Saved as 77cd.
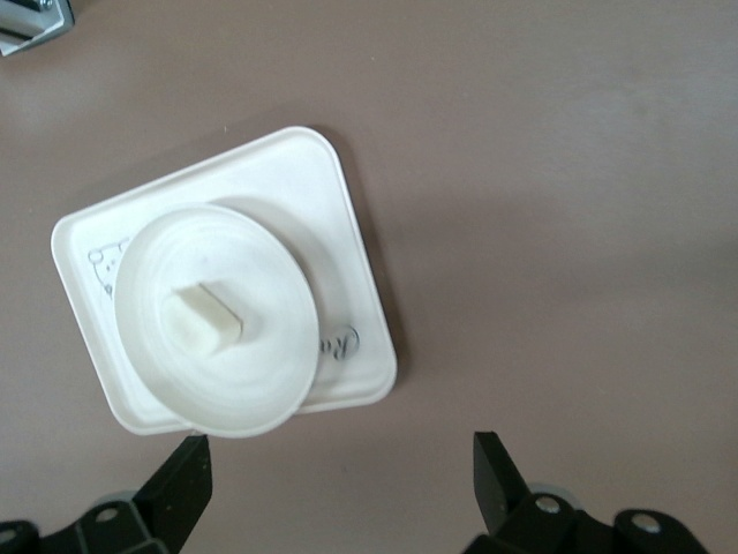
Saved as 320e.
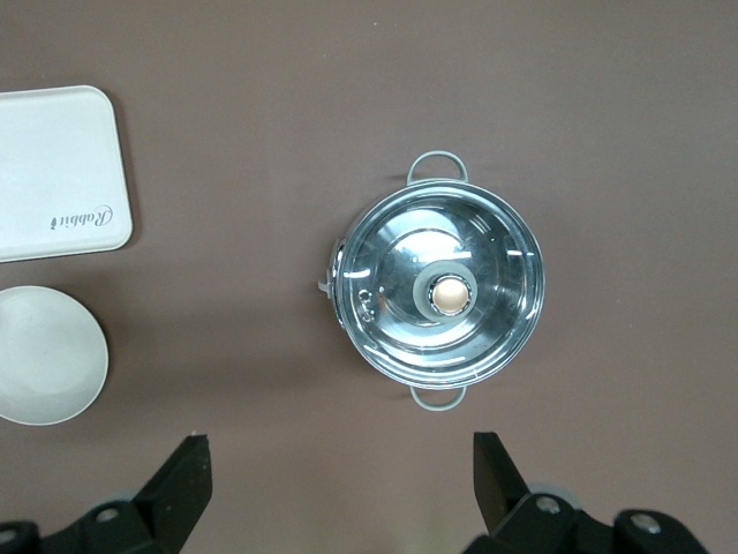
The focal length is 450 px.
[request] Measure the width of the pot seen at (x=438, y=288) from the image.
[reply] around 0.245 metres
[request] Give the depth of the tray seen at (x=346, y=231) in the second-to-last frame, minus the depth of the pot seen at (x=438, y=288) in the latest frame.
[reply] -0.117 metres
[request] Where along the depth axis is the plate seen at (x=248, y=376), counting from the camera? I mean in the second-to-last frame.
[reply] around 0.401 metres
